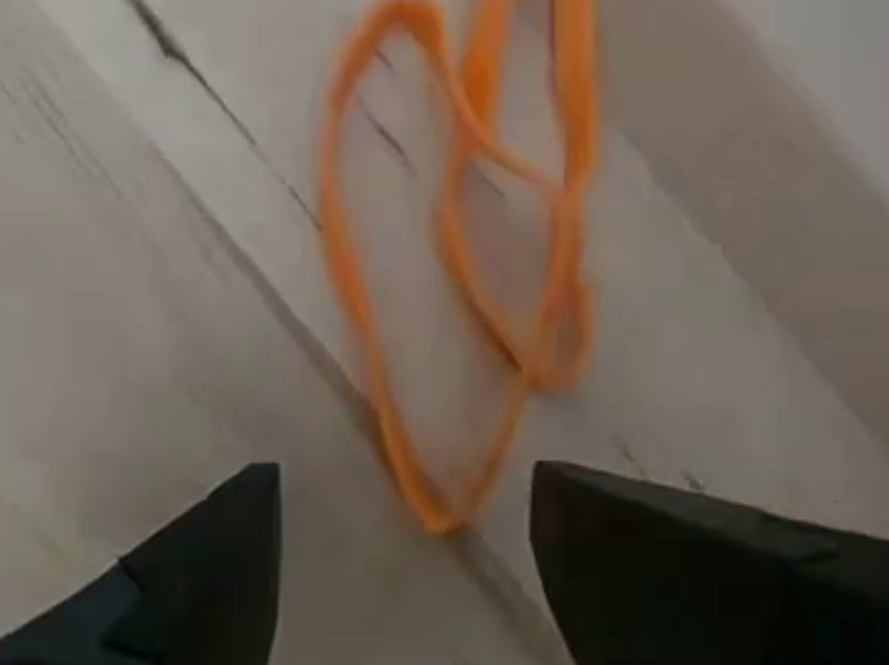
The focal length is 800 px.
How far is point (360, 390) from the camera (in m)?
0.118
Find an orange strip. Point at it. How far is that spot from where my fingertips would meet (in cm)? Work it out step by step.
Where the fingertips would meet: at (407, 493), depth ≈ 10.9 cm
Orange strip: at (405, 11), depth ≈ 12.4 cm
Ahead = object depth - fingertip depth = 12.4 - 10.9 = 1.5 cm
Right of the fingertips ≈ 0.1 cm
Down from the fingertips ≈ -7.2 cm
Distance = √(ahead² + right² + down²) = √(1.5² + 0.1² + (-7.2)²) = 7.4 cm
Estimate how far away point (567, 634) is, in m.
0.092
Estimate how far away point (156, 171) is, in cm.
11.8
